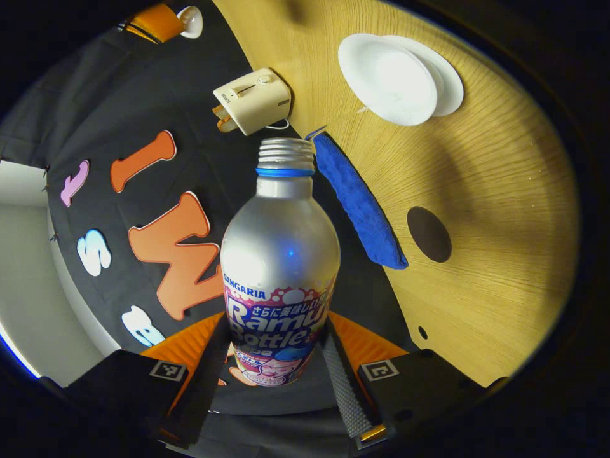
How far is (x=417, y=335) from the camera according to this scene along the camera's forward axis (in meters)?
0.46

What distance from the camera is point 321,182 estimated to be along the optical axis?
568mm

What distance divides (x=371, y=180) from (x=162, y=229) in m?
0.60

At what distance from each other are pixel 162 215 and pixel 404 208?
0.64m

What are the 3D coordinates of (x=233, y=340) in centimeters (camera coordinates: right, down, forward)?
(-4.5, 8.6, 11.2)

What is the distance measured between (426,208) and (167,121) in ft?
2.21

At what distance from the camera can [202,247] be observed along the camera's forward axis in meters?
0.52

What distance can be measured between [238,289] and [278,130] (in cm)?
57.5

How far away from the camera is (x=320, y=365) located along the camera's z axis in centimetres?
51.6

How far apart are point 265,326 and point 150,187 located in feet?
2.10

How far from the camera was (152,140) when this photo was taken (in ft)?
1.41

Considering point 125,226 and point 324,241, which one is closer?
point 324,241

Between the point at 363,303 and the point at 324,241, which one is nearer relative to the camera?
the point at 324,241

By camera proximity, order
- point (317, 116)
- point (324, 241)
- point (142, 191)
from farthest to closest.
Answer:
point (142, 191) → point (317, 116) → point (324, 241)

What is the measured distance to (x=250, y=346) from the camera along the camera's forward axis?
101mm

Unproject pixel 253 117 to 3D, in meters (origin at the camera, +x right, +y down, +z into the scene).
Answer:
(-0.107, -0.291, 0.388)

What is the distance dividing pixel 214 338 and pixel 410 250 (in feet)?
1.14

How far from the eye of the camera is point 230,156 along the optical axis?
0.53 meters

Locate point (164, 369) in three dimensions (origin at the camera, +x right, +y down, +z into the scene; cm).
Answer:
(-5.9, 7.3, 5.3)

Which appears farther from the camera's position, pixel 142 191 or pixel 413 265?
pixel 142 191

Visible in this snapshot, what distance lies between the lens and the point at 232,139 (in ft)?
1.68

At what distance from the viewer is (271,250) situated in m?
0.08

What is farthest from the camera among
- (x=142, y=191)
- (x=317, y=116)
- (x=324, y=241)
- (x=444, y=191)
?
(x=142, y=191)
